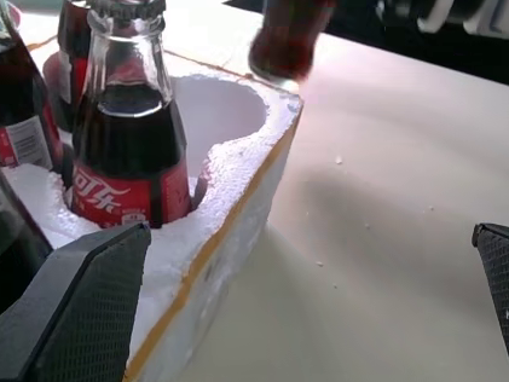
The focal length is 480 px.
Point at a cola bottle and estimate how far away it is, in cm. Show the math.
Pixel: (131, 179)
Edges: (80, 100), (174, 100)
Apparent span = 174 - 80 = 94 px
Physical span ≈ 3.7 cm
Depth = focal length * physical span / apparent span = 480 * 3.7 / 94 = 18.9 cm
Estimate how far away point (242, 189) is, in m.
0.229
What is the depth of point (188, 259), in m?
0.196
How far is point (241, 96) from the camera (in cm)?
28.3
